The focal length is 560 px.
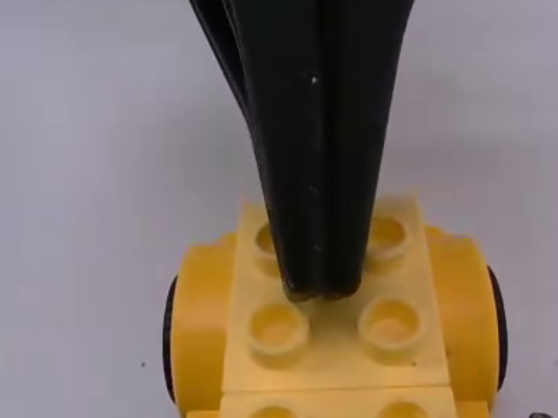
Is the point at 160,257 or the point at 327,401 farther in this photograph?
the point at 160,257

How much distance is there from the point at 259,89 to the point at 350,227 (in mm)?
21

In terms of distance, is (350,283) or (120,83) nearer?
(350,283)

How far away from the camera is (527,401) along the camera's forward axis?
0.356 ft

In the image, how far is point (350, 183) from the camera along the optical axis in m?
0.071

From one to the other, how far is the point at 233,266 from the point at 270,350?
0.022m

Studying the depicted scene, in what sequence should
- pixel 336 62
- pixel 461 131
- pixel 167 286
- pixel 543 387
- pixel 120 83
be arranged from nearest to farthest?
pixel 336 62 → pixel 543 387 → pixel 167 286 → pixel 461 131 → pixel 120 83

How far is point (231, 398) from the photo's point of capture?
7.6 centimetres

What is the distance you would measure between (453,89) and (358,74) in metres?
0.131

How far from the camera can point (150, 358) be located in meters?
0.126

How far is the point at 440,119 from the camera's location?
176 mm

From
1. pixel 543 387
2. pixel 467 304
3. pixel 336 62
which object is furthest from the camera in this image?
pixel 543 387

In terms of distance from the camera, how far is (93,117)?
7.54 inches

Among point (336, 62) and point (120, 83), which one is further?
point (120, 83)

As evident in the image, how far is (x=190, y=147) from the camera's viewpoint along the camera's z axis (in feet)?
0.577

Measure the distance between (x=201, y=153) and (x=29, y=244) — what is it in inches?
2.11

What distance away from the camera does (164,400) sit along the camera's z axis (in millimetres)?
118

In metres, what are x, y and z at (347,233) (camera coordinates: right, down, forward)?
(0.009, 0.003, 0.073)

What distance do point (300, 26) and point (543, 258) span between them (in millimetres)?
99

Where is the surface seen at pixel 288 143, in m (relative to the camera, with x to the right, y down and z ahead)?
(0.001, -0.008, 0.069)

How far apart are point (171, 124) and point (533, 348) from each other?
126mm

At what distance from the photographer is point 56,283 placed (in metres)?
0.144

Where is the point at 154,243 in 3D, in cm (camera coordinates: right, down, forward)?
(-3.2, 0.9, 15.0)
